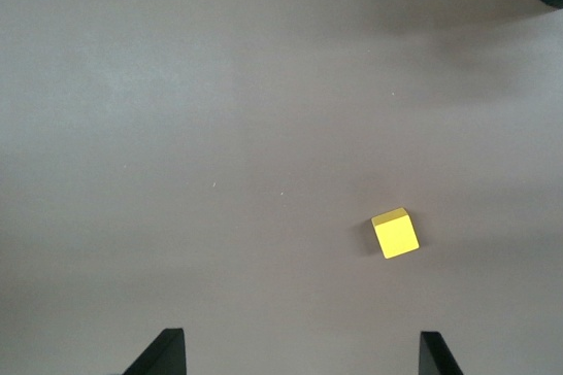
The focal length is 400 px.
the block near 395,235 left-right relation to gripper ... right
camera-to-block near 395,235 distance (mm) ... 542
